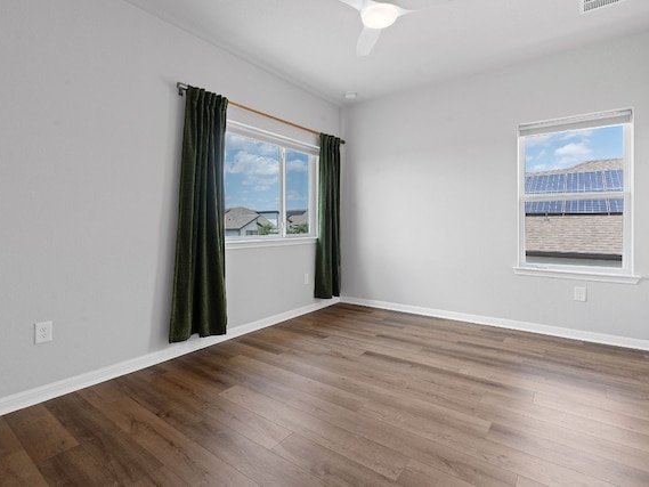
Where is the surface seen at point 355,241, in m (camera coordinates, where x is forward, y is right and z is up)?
(4.55, 0.40, 0.03)

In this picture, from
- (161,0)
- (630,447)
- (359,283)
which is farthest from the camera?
(359,283)

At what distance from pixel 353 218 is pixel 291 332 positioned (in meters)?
1.80

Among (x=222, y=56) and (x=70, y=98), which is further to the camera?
(x=222, y=56)

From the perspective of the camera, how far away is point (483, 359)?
8.88 ft

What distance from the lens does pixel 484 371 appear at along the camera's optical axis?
8.19 ft

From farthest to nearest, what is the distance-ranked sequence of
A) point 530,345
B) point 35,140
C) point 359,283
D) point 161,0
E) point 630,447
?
point 359,283
point 530,345
point 161,0
point 35,140
point 630,447

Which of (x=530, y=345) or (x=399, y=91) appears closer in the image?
(x=530, y=345)

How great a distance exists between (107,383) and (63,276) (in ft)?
2.48

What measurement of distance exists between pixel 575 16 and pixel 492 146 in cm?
117

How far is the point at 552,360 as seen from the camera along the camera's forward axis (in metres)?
2.69

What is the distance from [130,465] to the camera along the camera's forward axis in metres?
1.50

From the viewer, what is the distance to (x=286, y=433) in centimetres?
174

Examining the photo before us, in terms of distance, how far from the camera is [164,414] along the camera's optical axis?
6.27 feet

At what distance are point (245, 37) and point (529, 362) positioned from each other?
11.2 feet

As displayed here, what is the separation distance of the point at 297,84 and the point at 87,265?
2.76 metres

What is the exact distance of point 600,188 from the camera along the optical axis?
3138 mm

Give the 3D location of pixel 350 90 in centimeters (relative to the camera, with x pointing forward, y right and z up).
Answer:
(408, 30, 177)

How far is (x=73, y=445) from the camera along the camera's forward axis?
5.39 feet

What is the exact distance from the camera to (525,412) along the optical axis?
1.95m

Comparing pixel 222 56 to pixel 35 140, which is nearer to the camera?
pixel 35 140

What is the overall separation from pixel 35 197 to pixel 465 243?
11.9ft

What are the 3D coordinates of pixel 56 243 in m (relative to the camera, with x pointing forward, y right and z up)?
(2.13, -1.63, 0.00)
